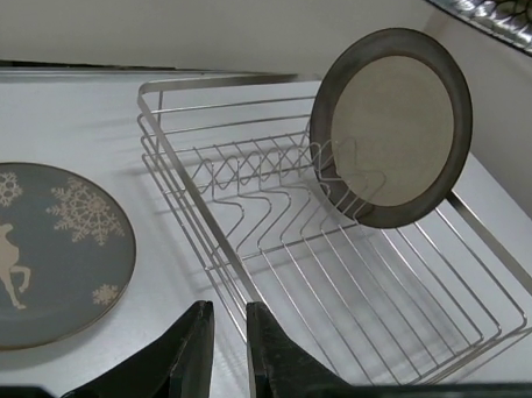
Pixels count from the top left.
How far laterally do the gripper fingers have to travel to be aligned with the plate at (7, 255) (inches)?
Roughly 9 inches to the left.
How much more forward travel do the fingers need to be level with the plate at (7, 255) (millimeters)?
The plate at (7, 255): 189 millimeters.
